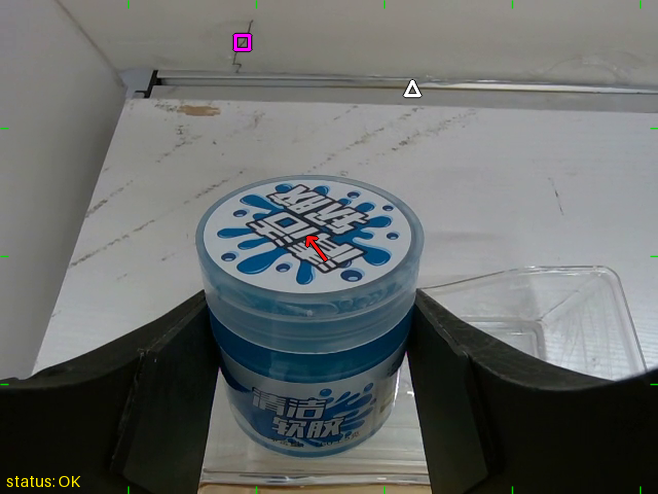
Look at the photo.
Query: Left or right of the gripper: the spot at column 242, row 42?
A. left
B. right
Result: A
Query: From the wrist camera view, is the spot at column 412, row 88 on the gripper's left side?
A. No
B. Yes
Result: A
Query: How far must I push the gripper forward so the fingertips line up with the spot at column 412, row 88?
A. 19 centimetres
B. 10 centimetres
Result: A
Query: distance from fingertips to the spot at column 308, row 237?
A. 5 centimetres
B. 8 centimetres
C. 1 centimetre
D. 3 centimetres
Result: A
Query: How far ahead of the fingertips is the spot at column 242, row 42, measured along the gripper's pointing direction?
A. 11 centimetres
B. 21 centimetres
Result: B
